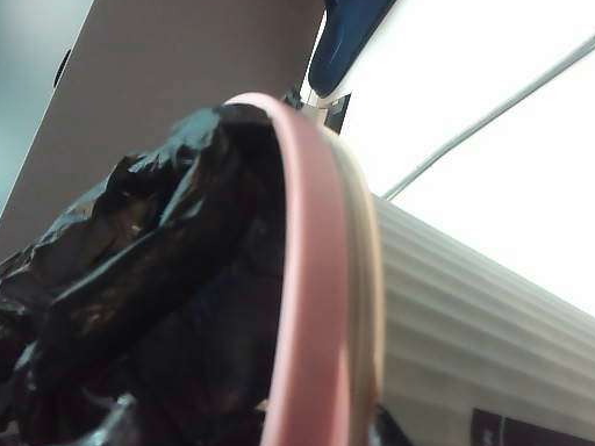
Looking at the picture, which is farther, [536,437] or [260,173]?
[536,437]

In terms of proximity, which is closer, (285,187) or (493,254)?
(285,187)

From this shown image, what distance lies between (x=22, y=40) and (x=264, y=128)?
5710 millimetres

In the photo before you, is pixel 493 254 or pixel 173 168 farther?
pixel 493 254

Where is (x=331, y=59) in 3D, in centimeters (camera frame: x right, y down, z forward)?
(5.1, -24.5, 78.6)

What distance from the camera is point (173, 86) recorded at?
74.7 centimetres

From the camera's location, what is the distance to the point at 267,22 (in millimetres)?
828

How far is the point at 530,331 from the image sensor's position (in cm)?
19.7

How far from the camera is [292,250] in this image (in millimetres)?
123

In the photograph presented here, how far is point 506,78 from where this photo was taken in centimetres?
48.6

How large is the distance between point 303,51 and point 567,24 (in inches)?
19.03

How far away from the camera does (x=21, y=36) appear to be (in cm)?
496.8

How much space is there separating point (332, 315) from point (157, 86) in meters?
0.684

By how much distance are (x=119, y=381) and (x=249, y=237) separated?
0.161 ft

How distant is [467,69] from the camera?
54.0 centimetres

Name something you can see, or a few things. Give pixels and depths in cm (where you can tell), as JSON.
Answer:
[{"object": "bag", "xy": [133, 268], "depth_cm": 12.7}, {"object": "ring lid", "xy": [312, 316]}]

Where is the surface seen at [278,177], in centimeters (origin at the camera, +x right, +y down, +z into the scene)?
(-0.6, -1.4, 15.6)

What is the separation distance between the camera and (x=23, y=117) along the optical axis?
5.082 m
